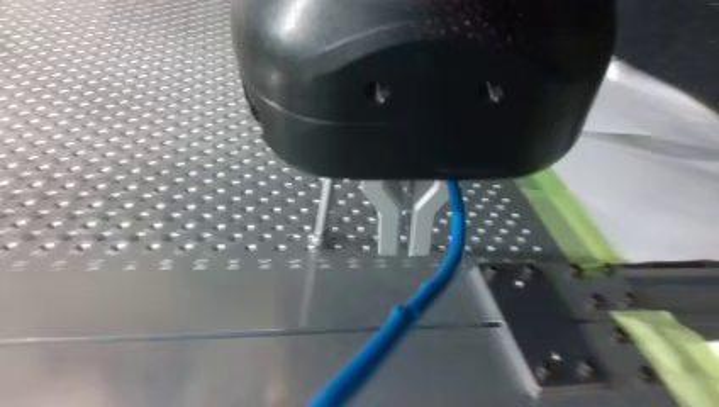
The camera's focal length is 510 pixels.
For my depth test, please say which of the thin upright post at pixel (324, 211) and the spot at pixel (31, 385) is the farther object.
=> the thin upright post at pixel (324, 211)
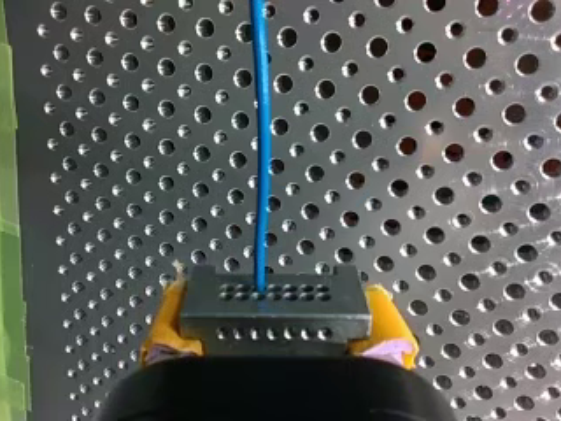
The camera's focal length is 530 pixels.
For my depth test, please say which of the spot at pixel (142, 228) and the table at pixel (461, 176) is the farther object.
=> the spot at pixel (142, 228)
